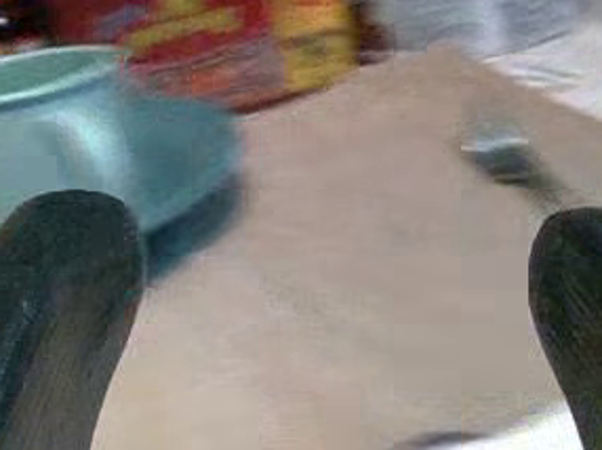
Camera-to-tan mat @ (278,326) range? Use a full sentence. The tan mat @ (278,326) appears at a camera distance of 12.0 inches.
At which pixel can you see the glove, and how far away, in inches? There isn't a glove in this view.
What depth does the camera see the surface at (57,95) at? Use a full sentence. Relative to the camera, the surface at (57,95) sits at a depth of 12.6 inches.
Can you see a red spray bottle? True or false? false
